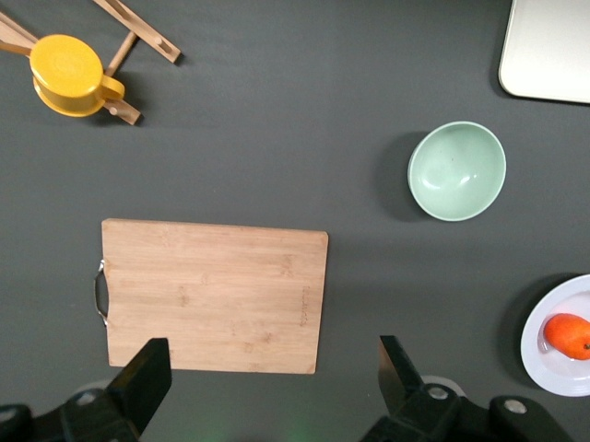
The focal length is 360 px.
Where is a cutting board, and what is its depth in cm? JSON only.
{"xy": [232, 294], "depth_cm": 54.5}
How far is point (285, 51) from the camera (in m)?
0.488
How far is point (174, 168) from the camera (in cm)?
51.3
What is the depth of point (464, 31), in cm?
49.5
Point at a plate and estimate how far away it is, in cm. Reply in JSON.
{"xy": [564, 377], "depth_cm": 59.7}
